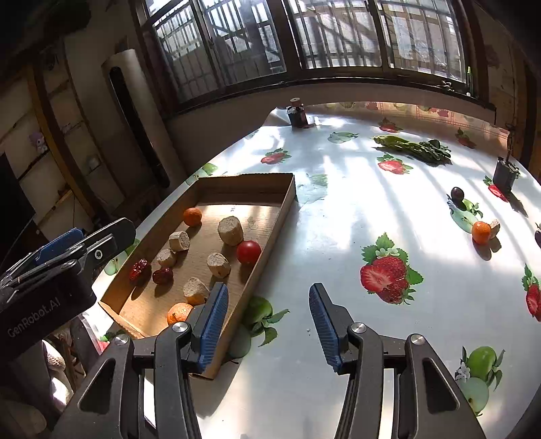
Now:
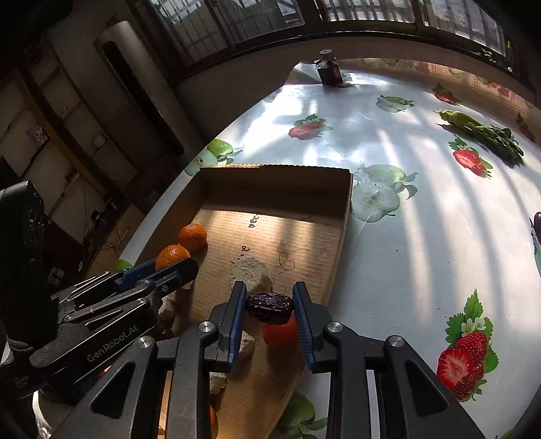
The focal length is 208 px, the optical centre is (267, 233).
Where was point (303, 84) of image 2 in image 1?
[277, 126]
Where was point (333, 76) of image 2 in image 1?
[299, 120]
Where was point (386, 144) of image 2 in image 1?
[328, 163]
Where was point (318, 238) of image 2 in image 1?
[273, 213]
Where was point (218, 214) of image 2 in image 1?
[209, 207]
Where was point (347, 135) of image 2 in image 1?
[301, 160]
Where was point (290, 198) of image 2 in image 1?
[258, 195]
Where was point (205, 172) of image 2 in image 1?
[202, 180]
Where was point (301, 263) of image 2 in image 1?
[261, 225]
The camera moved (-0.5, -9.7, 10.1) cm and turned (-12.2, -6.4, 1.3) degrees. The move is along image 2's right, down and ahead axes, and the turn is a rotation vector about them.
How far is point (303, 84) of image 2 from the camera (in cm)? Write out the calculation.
In image 1: (277, 126)
Lens distortion: too large to triangulate
Estimated depth ≈ 42.7 cm
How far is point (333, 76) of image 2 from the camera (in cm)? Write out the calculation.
In image 1: (299, 120)
Lens distortion: too large to triangulate
Estimated depth ≈ 38.0 cm
